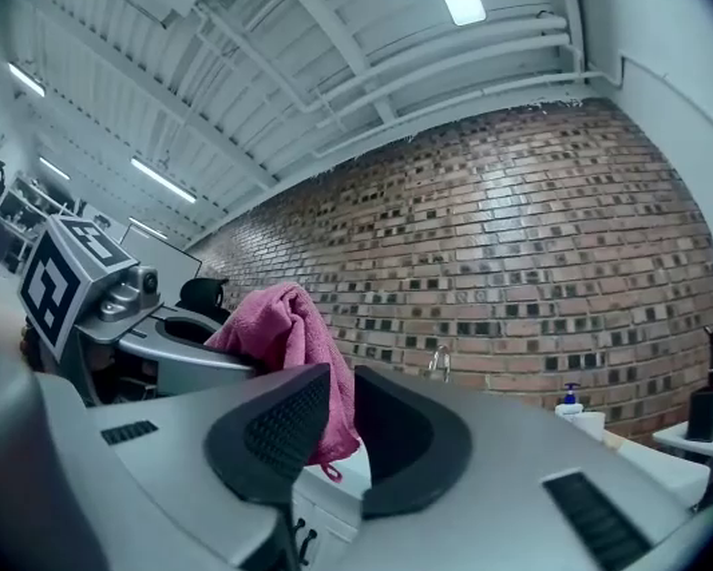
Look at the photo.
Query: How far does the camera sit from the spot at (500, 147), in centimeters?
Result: 82.9
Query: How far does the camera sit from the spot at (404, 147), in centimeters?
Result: 121.4
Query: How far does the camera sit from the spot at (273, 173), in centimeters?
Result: 224.6
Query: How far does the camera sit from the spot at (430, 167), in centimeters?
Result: 104.0
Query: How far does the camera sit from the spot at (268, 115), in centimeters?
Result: 149.2
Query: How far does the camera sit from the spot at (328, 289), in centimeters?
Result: 110.6
